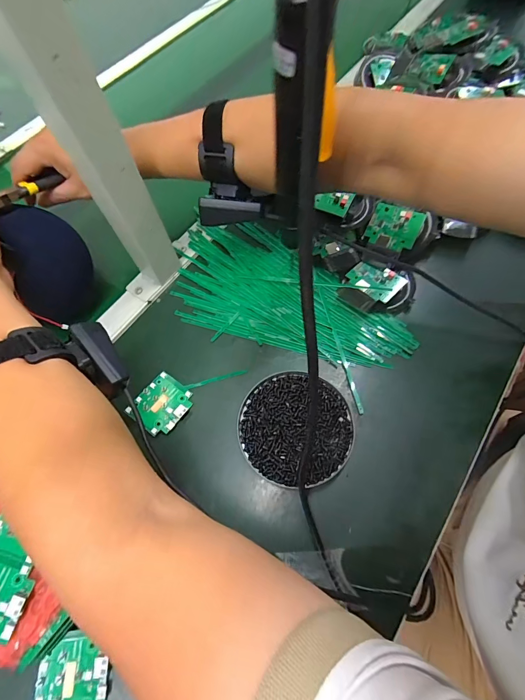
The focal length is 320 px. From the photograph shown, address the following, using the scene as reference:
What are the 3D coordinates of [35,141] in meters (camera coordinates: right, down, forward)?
(-0.221, -0.203, 0.317)

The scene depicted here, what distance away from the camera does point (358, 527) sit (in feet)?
0.979

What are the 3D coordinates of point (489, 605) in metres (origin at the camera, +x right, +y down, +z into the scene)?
(0.146, 0.165, 0.209)

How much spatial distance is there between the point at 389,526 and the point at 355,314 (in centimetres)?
22.4

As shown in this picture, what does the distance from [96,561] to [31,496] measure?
0.161 feet

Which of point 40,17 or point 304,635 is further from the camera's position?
point 40,17

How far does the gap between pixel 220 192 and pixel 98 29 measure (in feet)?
4.081

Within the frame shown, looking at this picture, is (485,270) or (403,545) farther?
(485,270)

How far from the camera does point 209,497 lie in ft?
1.242

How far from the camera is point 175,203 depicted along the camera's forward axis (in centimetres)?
48.4

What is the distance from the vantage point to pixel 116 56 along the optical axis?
3.806 ft

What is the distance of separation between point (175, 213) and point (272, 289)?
213 millimetres

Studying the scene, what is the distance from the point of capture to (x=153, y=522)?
0.174 m

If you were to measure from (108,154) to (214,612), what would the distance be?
13.19 inches

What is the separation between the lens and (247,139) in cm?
29.6

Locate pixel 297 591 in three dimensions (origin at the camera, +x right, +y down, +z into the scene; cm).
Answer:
(1.7, 11.6, 15.7)

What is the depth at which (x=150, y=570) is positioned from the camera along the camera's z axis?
0.149 metres

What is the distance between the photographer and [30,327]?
24.4cm

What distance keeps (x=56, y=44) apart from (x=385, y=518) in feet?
1.461

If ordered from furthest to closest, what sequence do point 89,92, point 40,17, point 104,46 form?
point 104,46 → point 89,92 → point 40,17

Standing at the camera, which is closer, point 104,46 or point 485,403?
point 485,403

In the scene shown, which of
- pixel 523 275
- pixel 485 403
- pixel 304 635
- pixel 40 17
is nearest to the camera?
pixel 304 635

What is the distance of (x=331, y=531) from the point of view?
29.6cm
